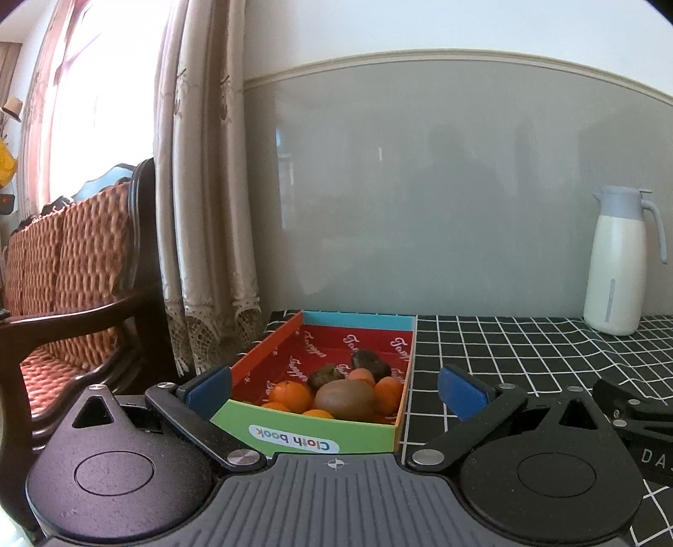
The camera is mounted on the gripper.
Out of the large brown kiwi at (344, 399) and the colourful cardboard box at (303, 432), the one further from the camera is the large brown kiwi.
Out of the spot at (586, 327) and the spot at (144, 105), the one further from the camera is the spot at (144, 105).
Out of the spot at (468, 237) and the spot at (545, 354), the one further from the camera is the spot at (468, 237).
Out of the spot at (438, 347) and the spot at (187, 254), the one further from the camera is the spot at (187, 254).
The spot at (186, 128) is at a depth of fifty-one centimetres.
